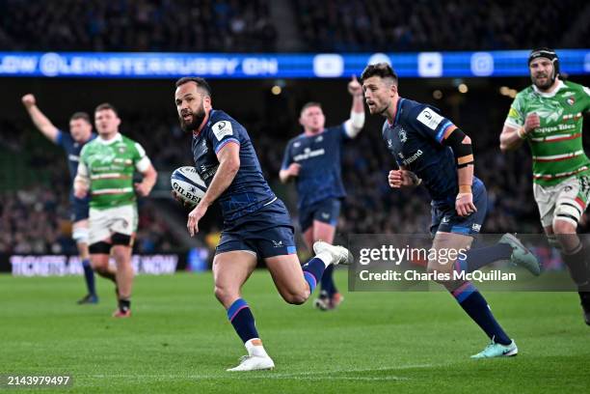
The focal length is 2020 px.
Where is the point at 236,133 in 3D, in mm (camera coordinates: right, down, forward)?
(-450, -487, 15578)

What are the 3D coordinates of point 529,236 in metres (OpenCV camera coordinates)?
(2.20, 0.37, 18.89)

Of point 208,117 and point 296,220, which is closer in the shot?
point 208,117

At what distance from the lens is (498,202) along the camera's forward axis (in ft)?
222

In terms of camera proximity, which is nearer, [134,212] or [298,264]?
[298,264]

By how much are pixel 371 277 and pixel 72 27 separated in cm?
4719

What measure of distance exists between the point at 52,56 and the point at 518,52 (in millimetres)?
14604

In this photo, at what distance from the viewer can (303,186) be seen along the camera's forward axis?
2884 cm

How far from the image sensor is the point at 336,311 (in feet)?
91.0

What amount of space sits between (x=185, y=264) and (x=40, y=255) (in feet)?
14.8

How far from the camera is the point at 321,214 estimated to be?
28.5 meters

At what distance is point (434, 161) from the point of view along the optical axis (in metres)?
17.0

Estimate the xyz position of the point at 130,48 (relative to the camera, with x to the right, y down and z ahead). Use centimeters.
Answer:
(-513, -462, 6300)

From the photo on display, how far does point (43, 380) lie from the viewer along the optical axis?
14023mm

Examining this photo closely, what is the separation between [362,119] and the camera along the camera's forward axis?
27.7 m

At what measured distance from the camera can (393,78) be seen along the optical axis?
1687cm

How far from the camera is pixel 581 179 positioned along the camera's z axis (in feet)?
65.6

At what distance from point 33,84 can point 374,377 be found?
60.6 meters

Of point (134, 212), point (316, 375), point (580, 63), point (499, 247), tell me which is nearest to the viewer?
point (316, 375)

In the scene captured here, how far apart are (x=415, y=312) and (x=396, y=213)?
38.9 meters

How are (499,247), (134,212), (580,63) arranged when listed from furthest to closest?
(580,63)
(134,212)
(499,247)

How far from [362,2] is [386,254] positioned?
176 ft

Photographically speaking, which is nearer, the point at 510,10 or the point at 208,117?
the point at 208,117
